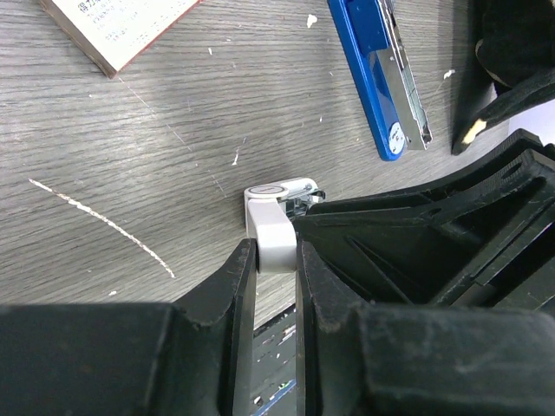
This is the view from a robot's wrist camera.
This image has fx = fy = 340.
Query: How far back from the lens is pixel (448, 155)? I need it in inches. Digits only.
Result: 16.4
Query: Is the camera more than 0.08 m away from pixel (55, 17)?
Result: Yes.
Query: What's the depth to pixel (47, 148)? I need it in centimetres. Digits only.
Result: 13.1
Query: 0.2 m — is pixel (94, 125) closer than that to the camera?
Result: Yes.
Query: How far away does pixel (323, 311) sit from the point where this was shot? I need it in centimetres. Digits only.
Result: 7.4
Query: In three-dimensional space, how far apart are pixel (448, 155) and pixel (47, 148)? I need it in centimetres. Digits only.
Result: 41.6
